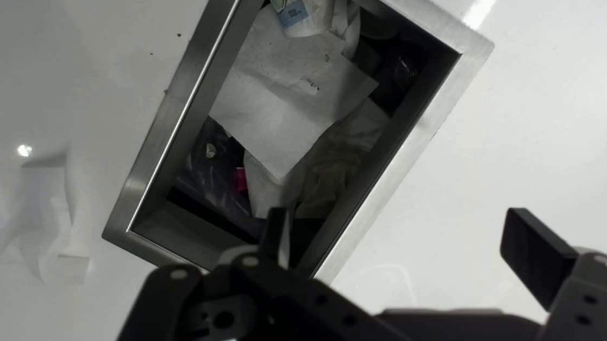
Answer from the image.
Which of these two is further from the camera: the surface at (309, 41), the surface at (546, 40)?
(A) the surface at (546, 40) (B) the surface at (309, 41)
B
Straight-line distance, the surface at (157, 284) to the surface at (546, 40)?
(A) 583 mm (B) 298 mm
B
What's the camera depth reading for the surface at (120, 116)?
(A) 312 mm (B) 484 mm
A
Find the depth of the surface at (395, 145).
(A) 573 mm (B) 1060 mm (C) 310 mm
C
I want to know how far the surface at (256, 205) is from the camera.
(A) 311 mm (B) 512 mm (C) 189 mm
B
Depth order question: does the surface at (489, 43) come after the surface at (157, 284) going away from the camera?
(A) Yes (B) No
A
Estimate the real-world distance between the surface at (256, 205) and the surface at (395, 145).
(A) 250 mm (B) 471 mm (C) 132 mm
A
